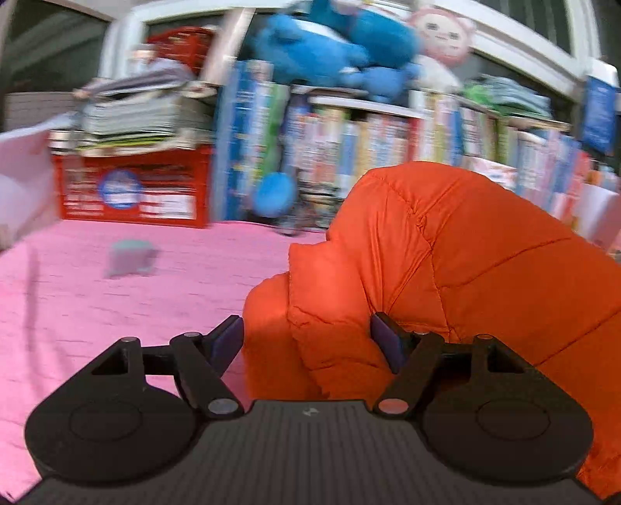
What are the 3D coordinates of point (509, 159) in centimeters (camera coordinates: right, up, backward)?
(43.9, 20.2, -50.4)

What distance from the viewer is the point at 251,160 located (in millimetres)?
460

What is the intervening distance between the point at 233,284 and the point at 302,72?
1.198 feet

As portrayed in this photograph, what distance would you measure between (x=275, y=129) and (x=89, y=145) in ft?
1.077

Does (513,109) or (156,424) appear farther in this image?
(513,109)

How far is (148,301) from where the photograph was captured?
0.849ft

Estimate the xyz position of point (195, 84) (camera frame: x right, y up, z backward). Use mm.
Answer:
(-186, 273, -393)

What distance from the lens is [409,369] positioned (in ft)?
0.241

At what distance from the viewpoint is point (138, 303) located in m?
0.252

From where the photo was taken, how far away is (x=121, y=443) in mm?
40

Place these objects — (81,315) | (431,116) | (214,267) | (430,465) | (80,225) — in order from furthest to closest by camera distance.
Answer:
(431,116)
(80,225)
(214,267)
(81,315)
(430,465)

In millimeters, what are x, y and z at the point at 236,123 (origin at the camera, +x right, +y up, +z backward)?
(-119, 208, -430)

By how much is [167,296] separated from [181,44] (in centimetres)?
42.2

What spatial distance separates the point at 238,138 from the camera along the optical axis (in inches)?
17.37

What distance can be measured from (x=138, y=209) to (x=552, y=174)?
892 millimetres

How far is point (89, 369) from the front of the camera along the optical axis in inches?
2.50

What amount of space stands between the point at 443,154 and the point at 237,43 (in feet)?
1.441

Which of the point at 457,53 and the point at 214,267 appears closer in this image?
the point at 214,267

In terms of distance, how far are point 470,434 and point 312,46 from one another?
516 millimetres

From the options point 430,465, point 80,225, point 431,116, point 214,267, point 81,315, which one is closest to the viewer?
point 430,465

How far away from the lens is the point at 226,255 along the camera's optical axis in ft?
1.258

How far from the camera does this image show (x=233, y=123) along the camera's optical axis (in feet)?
1.407
